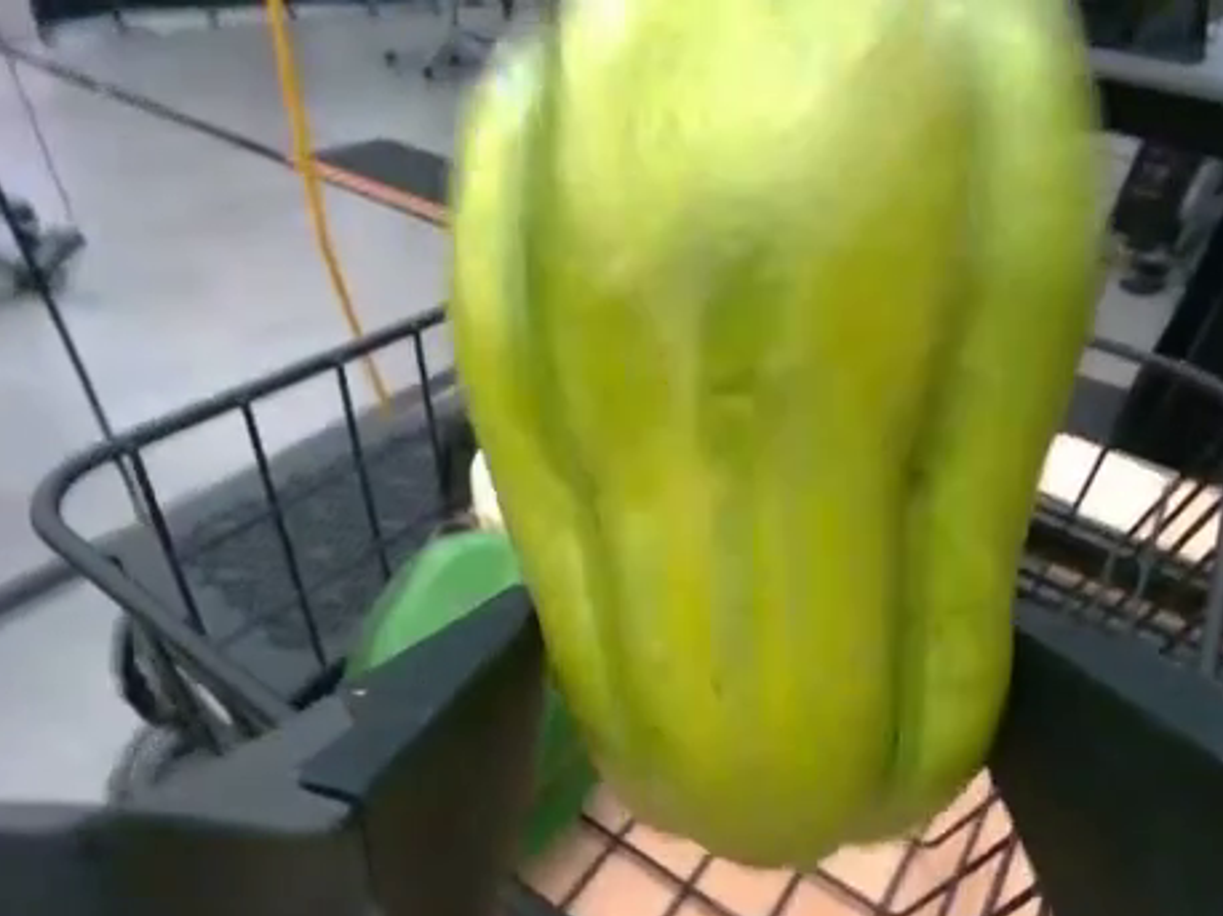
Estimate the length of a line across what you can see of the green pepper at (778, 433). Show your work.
Physical size ≈ 5.2 cm
Opposite edges: (479, 433), (1053, 433)
Size in pixels = 1053 − 479 = 574 px
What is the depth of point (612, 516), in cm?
7.8
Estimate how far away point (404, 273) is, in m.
2.450
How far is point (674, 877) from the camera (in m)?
0.248
